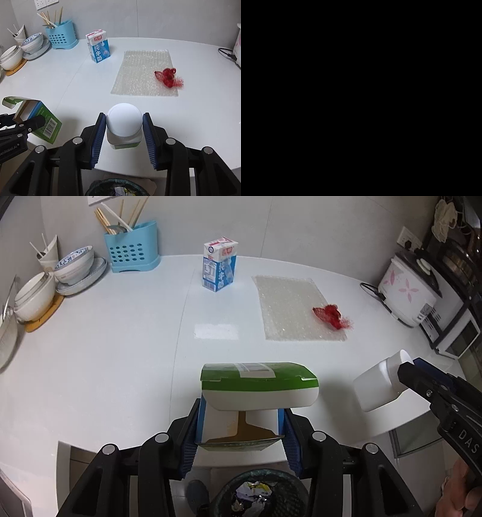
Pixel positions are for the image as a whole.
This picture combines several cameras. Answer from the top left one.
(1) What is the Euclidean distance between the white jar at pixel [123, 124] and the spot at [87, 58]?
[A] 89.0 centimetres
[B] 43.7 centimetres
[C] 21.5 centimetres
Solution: B
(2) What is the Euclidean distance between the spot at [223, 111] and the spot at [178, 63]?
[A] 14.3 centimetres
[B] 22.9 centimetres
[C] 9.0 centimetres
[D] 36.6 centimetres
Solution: B
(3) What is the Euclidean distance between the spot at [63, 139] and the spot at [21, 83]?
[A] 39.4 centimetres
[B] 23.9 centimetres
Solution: A
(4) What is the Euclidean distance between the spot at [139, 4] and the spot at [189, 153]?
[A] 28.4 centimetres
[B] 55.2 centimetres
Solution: B
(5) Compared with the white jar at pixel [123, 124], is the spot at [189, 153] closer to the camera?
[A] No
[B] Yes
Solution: B
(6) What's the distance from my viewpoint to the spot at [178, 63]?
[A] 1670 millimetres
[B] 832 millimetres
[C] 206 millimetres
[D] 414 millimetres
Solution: D
